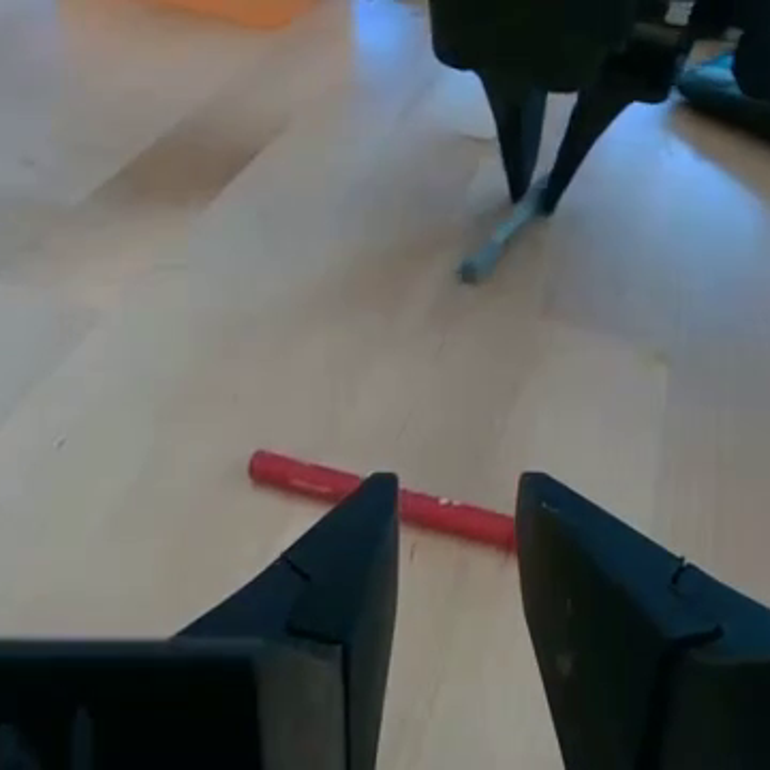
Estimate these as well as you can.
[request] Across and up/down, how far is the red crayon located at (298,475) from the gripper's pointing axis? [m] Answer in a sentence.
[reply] The alignment correction needed for the red crayon located at (298,475) in the gripper frame is 0.039 m left and 0.032 m down.
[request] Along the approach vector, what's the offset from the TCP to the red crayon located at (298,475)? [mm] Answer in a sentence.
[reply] The axial distance from the jaws to the red crayon located at (298,475) is 76 mm.
